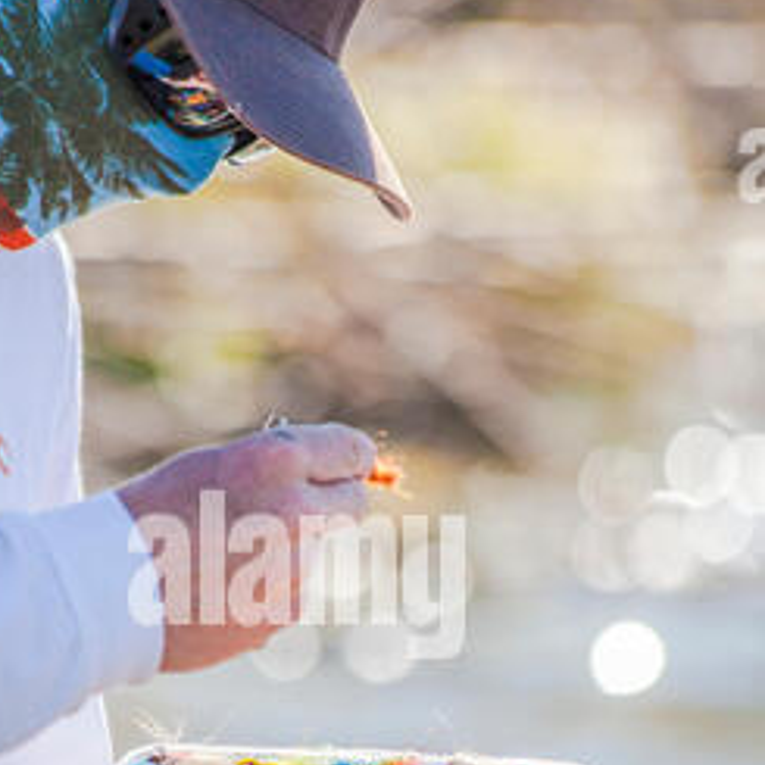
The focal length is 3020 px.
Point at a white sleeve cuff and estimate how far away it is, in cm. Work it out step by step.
Pixel: (107, 588)
Edges: (82, 501), (138, 682)
Apparent span = √((138 − 82)² + (682 − 501)²) = 189 px
Real span ≈ 7.7 cm
Depth = focal length × real span ÷ apparent span = 3020 × 7.7 ÷ 189 = 123.0 cm
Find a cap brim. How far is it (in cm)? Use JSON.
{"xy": [273, 76], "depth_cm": 138.6}
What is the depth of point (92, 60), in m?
1.40
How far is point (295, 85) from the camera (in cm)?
139.5
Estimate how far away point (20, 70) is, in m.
1.39
